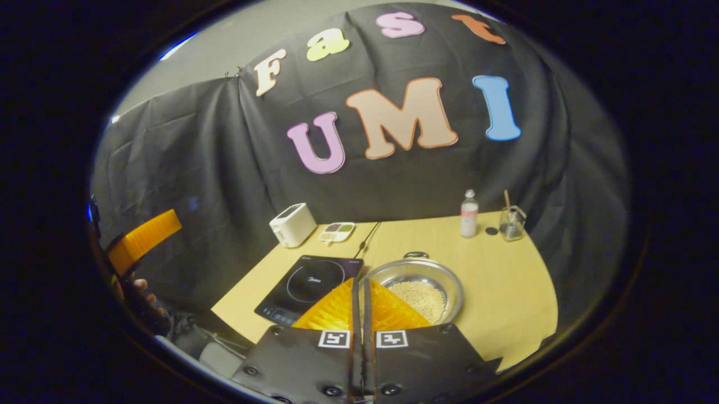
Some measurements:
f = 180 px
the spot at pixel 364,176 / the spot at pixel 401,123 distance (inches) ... 11.5
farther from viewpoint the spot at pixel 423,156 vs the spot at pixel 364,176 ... spot at pixel 364,176
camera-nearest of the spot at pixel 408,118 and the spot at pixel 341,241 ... spot at pixel 408,118
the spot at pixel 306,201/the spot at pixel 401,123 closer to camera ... spot at pixel 401,123
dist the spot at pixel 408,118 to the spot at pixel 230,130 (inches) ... 33.8
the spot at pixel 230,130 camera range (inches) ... 26.4
